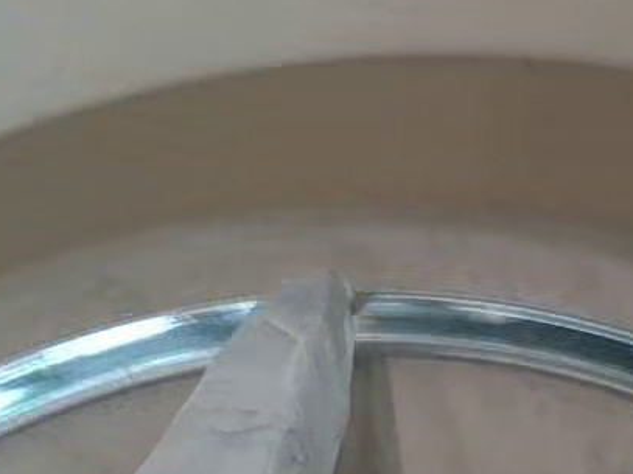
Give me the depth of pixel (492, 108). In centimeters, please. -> Roughly 14.6 cm.
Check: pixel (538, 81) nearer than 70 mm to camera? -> No.
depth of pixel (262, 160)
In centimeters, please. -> Roughly 14.7 cm.
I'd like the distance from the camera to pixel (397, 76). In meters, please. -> Roughly 0.152 m.
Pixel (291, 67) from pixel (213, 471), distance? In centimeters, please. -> Roughly 8.0 cm.
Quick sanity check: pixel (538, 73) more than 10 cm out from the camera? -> Yes.
